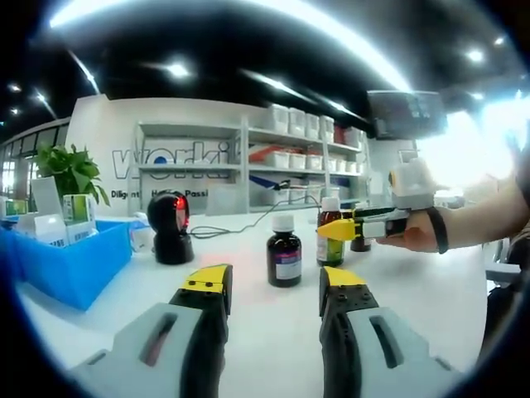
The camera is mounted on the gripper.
### How wide does the dark medicine bottle at 284,246 measure (mm)? Format: JSON
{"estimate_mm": 43}

